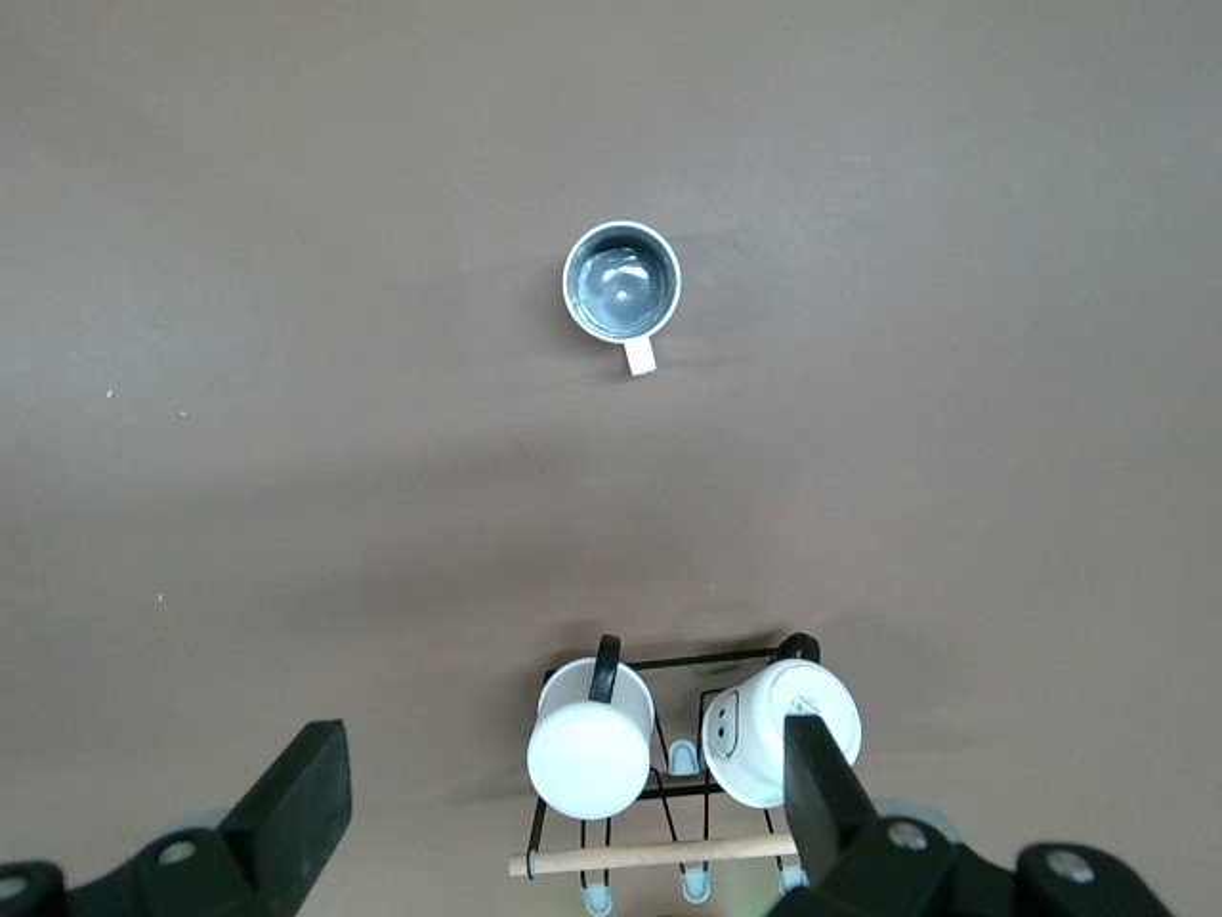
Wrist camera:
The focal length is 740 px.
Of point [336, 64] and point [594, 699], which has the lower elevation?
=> point [336, 64]
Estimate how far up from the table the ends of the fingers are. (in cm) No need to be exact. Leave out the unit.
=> 46
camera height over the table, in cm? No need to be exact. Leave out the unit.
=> 61
